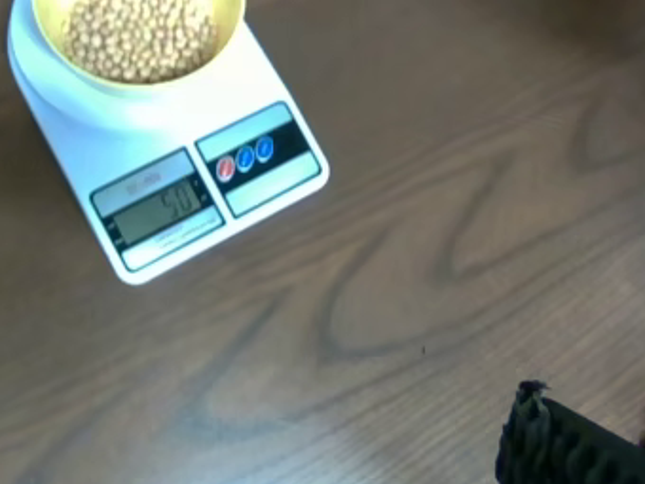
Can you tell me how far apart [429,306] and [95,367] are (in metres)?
0.21

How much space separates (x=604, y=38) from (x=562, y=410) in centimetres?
48.3

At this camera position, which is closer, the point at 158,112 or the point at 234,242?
the point at 158,112

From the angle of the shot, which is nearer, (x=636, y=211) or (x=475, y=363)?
(x=475, y=363)

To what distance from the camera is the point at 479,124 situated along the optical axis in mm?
458

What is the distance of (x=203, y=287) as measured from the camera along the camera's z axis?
0.38m

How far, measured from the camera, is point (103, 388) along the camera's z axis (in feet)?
1.15

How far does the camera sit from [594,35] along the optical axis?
1.648ft

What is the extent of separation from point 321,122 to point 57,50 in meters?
0.18

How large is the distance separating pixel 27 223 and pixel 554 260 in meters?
0.35

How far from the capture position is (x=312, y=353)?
15.32 inches

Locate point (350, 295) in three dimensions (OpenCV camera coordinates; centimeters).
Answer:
(1.6, 3.4, 40.4)

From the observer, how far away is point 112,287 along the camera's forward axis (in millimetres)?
364

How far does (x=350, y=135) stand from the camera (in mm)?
429

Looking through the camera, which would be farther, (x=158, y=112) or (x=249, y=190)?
(x=249, y=190)

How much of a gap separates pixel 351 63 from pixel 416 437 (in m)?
0.25

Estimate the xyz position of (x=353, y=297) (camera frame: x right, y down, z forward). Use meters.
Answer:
(0.018, 0.035, 0.404)

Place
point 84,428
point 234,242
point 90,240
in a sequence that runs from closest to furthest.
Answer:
point 84,428
point 90,240
point 234,242

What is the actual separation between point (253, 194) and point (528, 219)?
0.19 meters

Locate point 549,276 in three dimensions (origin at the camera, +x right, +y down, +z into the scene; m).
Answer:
(0.149, 0.022, 0.445)

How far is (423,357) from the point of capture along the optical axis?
408 mm

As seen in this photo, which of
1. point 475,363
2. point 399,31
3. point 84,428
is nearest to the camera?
point 84,428

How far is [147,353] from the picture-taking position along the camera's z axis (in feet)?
1.19
